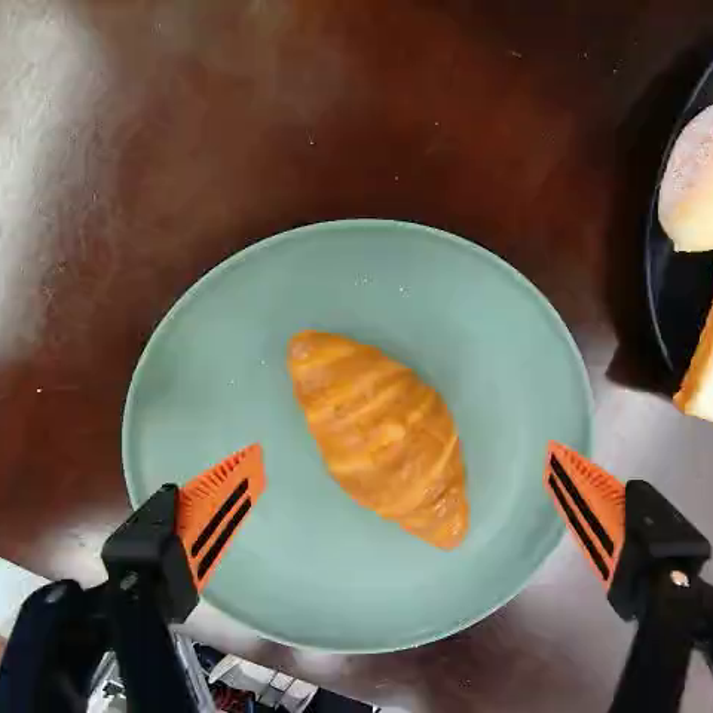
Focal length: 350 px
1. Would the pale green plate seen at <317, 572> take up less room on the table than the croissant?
No.
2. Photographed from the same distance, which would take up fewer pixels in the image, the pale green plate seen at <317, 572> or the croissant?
The croissant.
